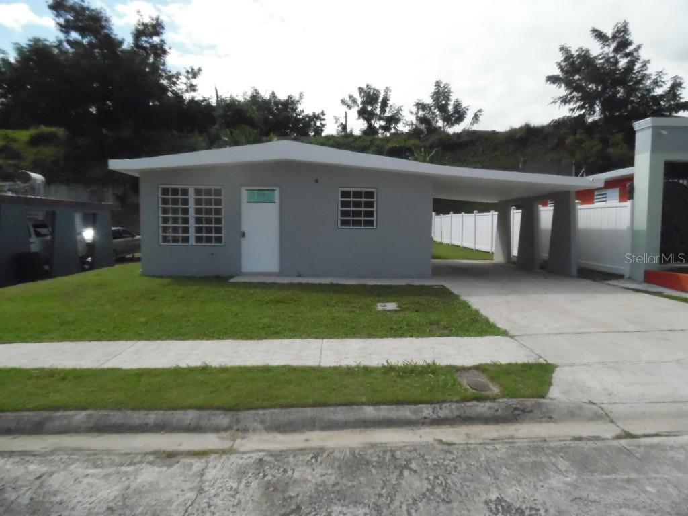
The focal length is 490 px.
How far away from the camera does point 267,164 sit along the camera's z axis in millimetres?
11484

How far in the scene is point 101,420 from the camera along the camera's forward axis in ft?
14.6

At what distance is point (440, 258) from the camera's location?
1873 centimetres

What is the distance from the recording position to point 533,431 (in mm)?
4414

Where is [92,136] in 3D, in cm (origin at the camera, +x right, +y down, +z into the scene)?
(-1563, -753, 3017)

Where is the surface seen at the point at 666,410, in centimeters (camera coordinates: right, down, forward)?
(311, 148, 469)

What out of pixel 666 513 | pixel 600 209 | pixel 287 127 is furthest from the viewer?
pixel 287 127

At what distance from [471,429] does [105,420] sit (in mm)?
3359

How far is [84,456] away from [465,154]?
44.5 meters

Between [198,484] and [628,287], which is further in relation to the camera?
[628,287]

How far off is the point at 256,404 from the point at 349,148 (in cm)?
4266

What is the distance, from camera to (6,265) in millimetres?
12117

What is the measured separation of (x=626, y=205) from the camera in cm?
1188

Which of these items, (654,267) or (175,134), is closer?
(654,267)

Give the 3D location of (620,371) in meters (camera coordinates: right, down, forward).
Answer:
(3.16, 1.29, 5.55)

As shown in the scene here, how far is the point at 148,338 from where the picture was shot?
6.95 m

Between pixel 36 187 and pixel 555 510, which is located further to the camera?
pixel 36 187

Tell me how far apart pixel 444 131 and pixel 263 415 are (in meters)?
46.7

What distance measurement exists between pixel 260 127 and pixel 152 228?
40455 mm

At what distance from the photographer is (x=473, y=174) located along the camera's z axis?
1075 cm

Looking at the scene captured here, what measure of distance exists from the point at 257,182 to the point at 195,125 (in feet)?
89.9

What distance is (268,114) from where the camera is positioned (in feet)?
177

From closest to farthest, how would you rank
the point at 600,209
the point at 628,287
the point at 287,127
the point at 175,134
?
the point at 628,287 → the point at 600,209 → the point at 175,134 → the point at 287,127
